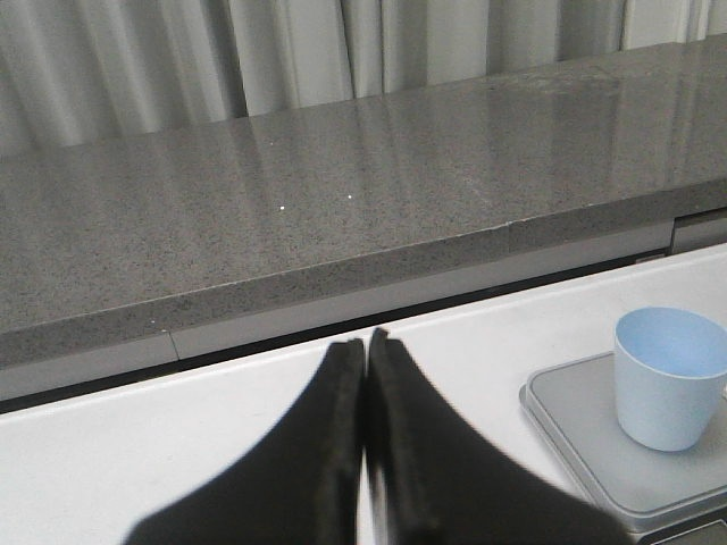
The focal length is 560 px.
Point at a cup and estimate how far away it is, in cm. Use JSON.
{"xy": [671, 382], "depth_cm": 35.6}
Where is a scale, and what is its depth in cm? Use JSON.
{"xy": [581, 437], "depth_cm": 42.3}
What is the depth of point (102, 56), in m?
1.038
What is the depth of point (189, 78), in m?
1.088
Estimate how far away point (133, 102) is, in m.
1.070
